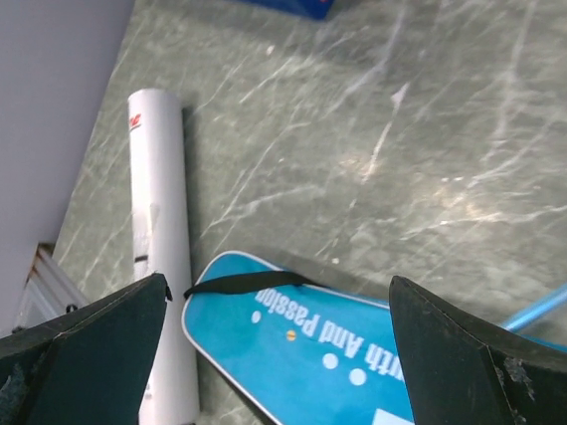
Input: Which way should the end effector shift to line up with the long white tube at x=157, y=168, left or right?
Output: Left
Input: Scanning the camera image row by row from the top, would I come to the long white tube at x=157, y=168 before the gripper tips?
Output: Yes
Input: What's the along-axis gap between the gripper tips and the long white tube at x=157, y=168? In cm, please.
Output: 27.2 centimeters
